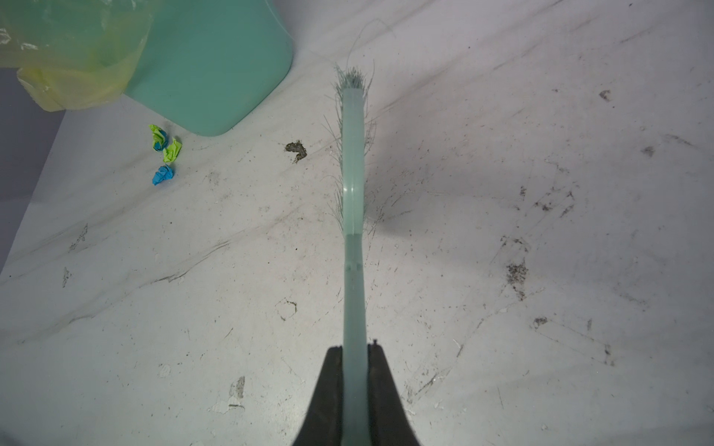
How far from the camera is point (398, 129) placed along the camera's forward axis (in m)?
0.270

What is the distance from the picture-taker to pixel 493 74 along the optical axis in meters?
0.254

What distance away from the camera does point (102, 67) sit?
20.1cm

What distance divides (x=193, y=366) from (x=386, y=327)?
0.715 ft

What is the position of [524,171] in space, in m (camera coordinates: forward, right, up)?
(0.225, 0.154, 0.037)

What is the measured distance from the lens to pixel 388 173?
26.2cm

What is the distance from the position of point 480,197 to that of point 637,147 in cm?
12.4

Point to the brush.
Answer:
(353, 154)

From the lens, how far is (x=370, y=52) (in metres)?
0.304

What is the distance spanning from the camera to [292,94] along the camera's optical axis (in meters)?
0.325

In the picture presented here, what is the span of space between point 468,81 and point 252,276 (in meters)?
0.302

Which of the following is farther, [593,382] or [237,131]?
[237,131]

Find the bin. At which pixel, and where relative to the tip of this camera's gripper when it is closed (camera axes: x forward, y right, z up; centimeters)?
[216, 65], offset (16.9, -14.2, 19.8)

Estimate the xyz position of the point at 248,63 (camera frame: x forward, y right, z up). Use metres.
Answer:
(0.284, -0.117, 0.161)

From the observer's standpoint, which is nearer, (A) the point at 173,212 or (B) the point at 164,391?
(B) the point at 164,391

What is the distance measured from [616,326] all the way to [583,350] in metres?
0.029

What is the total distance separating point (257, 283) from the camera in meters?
0.276

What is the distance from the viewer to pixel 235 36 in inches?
10.06

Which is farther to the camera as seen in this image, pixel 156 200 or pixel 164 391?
pixel 156 200
